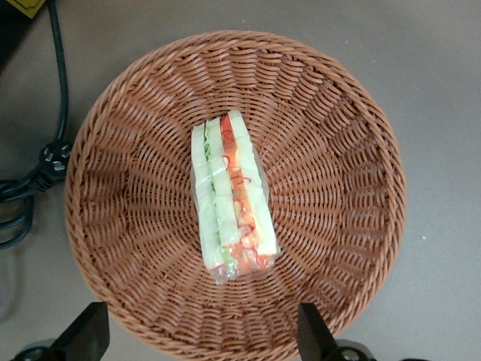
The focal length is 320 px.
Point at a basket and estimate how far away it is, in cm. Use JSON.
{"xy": [128, 192], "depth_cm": 32.1}
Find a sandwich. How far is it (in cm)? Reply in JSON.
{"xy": [231, 195], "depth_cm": 22.9}
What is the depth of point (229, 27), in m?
0.315
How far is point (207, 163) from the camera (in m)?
0.258
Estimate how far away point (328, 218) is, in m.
0.316
